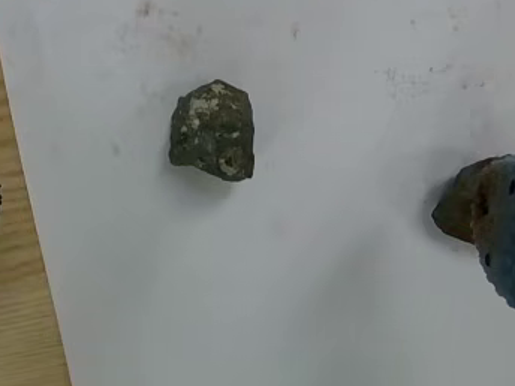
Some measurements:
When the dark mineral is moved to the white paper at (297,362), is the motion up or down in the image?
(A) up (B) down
B
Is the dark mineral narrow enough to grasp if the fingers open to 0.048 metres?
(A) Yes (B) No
A
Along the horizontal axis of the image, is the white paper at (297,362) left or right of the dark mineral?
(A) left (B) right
B
